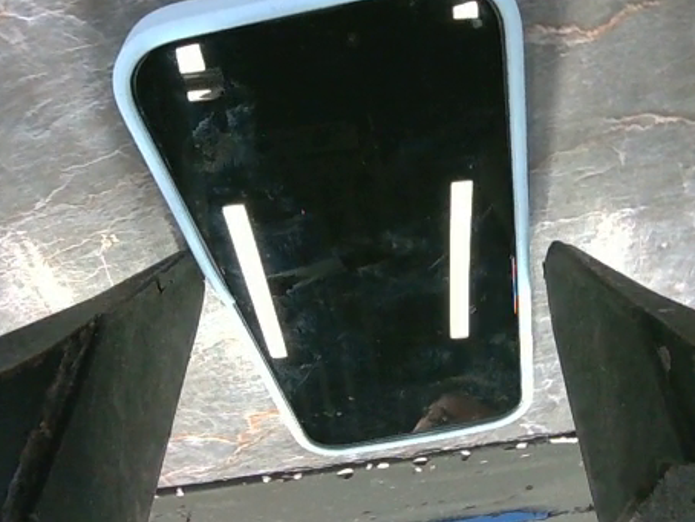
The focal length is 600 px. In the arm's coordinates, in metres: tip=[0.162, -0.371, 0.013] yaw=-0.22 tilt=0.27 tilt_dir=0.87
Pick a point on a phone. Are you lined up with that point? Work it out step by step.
Phone: at (342, 208)
Spot straight below the gripper: (372, 262)
Offset right in the image ~ -0.007 m
Offset up in the image ~ 0.022 m
Image right, in the arm's axes = (cos(yaw), sin(yaw)) = (cos(-0.22), sin(-0.22)) = (0.976, -0.218)
Image up, in the arm's axes = (-sin(yaw), cos(yaw)) = (0.218, 0.976)
Move = offset right * image right + offset up * image up = -0.007 * (0.976, -0.218) + 0.022 * (0.218, 0.976) = (-0.002, 0.023) m
Target = tip + move = (0.162, -0.371) + (-0.002, 0.023) = (0.160, -0.348) m
Length of the move = sqrt((-0.002)**2 + 0.023**2) = 0.023 m
Lined up (within 0.02 m)? 0.023 >= 0.02, so no
